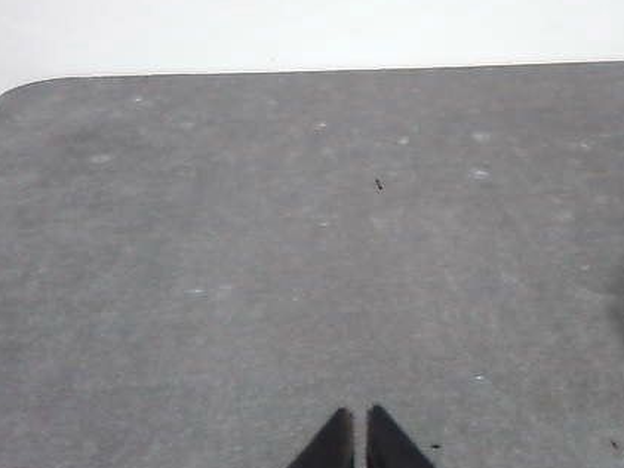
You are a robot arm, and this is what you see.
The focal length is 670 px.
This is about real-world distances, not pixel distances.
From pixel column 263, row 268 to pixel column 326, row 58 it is 37.7 cm.
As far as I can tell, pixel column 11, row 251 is 41.8 cm from the camera.
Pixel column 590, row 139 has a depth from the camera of 53.6 cm.
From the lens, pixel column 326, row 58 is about 70.6 cm away.
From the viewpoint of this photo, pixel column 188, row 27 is 68.8 cm away.
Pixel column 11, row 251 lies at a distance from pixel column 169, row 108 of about 25.2 cm.
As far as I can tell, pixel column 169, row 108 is 63.1 cm from the camera.
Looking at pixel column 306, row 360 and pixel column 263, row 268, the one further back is pixel column 263, row 268.
